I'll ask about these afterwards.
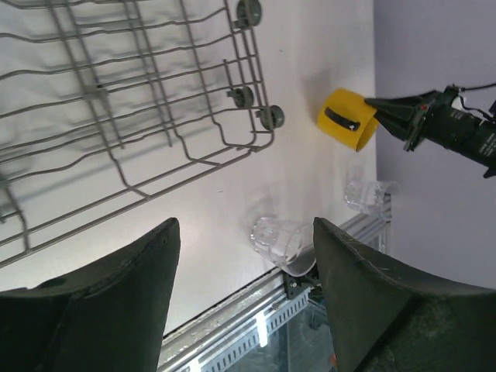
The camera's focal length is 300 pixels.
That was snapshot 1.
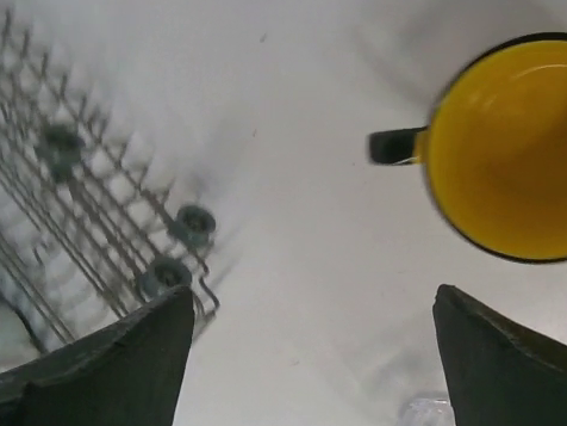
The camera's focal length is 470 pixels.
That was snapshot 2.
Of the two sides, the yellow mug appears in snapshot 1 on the right.
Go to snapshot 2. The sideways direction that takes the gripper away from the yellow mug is left.
